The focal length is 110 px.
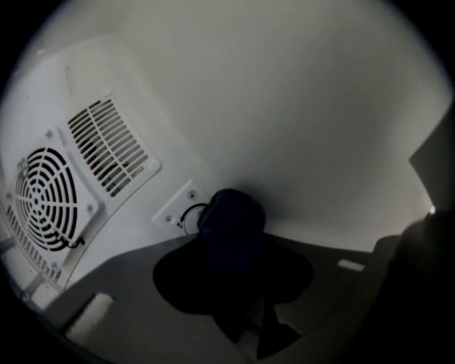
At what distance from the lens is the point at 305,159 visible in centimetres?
4.8

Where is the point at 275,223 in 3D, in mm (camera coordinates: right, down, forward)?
(40, 39, 89)

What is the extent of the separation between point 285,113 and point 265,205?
0.078m

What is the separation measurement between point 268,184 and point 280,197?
0.043 ft

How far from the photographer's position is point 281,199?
72mm

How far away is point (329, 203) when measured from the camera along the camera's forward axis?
0.051 m

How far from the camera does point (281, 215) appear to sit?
3.14 inches

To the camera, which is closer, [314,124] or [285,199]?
[314,124]

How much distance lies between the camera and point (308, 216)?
0.066 m

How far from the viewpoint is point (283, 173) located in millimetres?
60

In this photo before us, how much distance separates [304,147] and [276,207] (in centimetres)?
5.1

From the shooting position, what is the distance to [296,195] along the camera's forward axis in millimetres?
63

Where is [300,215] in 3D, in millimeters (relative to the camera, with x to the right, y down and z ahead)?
(52, 25, 69)

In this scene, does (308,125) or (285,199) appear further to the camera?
(285,199)

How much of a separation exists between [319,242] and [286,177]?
0.214 ft

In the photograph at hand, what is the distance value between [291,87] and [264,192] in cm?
6.6

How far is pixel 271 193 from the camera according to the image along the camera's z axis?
7.5 cm

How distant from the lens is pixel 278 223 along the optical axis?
0.086 m

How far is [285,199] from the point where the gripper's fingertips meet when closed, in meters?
0.064

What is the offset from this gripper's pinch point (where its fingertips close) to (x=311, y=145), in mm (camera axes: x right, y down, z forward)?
(30, -70, -68)

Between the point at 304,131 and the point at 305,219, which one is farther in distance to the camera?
the point at 305,219

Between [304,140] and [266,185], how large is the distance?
38 mm

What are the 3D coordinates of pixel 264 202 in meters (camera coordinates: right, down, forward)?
(0.032, 0.020, 0.096)
